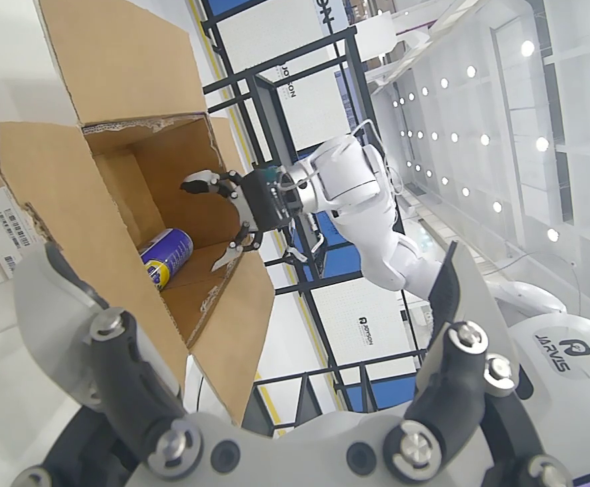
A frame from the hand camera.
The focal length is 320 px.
Behind the can located at column 167, row 253, at a greater camera distance, sits point column 222, row 95, by 2.44m.
Relative to the camera, the box located at column 135, row 68 sits at a depth of 0.33m.
Between point column 482, row 173 and point column 355, row 81, the object deeper in the scene is point column 482, row 173.
The picture puts point column 587, row 177 at a depth of 3.98m.
The box located at column 135, row 68 and point column 423, row 77 are 6.67m apart.
The distance between the lens and point column 423, row 77 is 5.76m.
